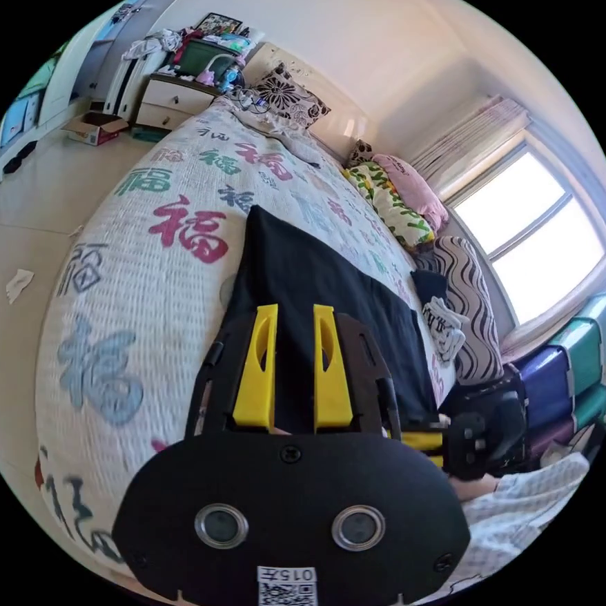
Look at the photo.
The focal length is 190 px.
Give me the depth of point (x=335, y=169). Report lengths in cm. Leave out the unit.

130.2

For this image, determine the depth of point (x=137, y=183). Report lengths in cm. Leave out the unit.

21.4

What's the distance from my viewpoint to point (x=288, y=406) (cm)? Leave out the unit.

21.0

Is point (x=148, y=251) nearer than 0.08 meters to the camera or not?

No

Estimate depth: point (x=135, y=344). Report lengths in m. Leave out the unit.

0.136

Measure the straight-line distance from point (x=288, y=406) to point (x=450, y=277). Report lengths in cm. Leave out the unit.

142.7

